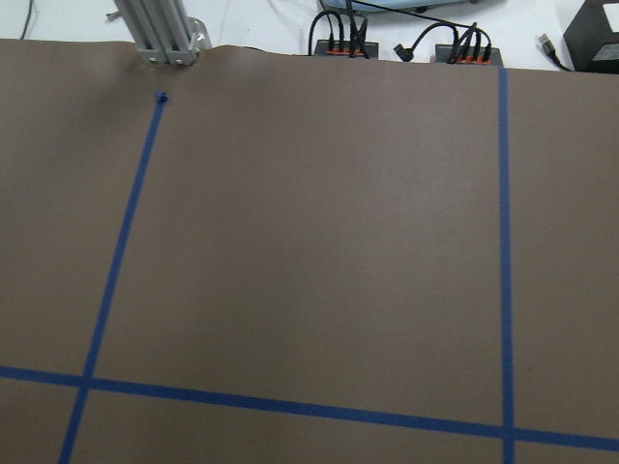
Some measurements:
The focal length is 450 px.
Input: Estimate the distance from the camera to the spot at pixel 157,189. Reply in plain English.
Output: 49.5 centimetres or so.
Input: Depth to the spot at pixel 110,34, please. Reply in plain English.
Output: Looks like 71.0 centimetres.
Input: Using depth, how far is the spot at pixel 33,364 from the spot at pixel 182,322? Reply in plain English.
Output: About 14.9 centimetres, straight-line.
